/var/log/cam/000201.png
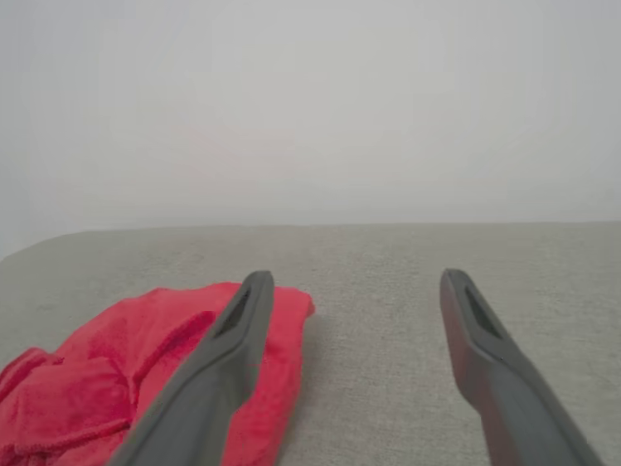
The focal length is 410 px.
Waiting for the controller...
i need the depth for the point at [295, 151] 24.6 inches.
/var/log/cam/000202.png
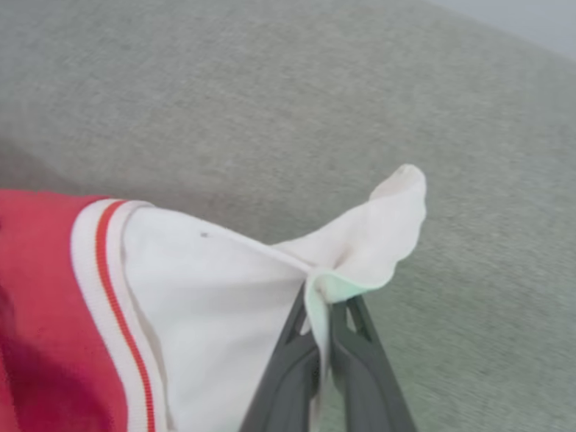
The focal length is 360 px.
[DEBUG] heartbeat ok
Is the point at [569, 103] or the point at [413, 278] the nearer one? The point at [413, 278].
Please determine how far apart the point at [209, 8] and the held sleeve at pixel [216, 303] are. 7.3 inches.
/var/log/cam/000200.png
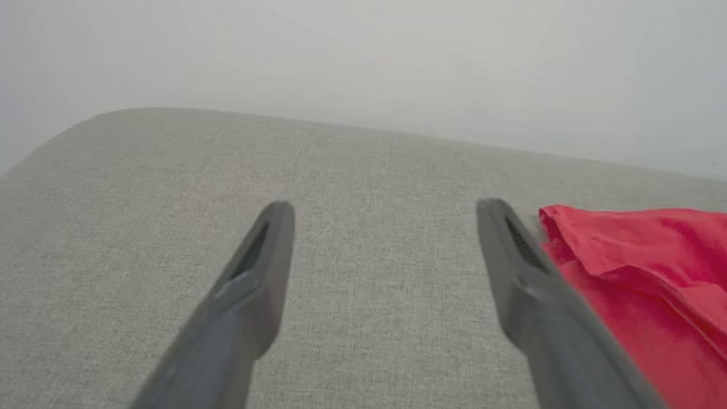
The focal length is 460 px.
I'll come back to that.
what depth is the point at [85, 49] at 23.2 inches.
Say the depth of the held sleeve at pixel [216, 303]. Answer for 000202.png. 4.9 inches.
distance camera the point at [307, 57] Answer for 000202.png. 8.3 inches.
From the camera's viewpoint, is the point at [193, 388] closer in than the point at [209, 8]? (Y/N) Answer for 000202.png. Y.
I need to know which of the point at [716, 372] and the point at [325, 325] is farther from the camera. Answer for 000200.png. The point at [325, 325].
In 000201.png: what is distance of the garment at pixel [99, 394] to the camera 9.9 inches.
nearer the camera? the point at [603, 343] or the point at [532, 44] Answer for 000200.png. The point at [603, 343].
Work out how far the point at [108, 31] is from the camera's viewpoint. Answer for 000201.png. 24.4 inches.
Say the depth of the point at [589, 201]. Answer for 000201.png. 20.6 inches.
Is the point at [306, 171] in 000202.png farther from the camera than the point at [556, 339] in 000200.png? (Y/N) Y.
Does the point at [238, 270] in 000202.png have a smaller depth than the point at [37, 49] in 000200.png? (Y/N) Y.
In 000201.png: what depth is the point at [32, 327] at 17.3 inches.
